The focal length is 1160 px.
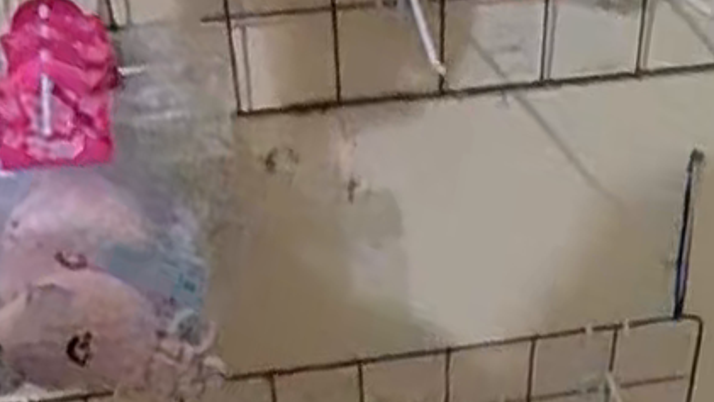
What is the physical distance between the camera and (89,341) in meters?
0.529

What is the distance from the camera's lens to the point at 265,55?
0.593 meters

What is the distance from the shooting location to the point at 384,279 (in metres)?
0.694

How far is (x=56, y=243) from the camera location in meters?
0.536

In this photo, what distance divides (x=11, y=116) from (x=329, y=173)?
7.82 inches

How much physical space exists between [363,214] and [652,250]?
0.184 m

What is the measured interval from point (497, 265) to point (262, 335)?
0.481 ft

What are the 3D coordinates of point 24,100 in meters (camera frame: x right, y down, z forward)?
(-0.136, -0.041, 0.493)

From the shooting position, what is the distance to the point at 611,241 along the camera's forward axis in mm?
700

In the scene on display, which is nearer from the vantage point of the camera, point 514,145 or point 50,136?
point 50,136

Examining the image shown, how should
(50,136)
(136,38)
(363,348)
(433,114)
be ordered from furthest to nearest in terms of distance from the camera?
(363,348), (433,114), (136,38), (50,136)

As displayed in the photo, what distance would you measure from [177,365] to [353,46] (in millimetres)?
178

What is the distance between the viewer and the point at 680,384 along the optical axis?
30.01 inches

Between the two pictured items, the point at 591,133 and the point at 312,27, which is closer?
the point at 312,27

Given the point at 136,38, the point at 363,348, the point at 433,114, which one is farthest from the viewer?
the point at 363,348

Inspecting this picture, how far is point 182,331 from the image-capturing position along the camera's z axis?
1.795 ft

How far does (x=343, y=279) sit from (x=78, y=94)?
24.2 cm

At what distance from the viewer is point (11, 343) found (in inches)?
20.72

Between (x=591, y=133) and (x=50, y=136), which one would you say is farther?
(x=591, y=133)

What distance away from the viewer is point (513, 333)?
724mm

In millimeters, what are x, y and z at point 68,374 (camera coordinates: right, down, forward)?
(-130, 78, 540)

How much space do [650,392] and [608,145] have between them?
19.6 centimetres

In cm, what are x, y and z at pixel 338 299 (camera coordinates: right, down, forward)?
(-1.1, 5.9, 69.7)
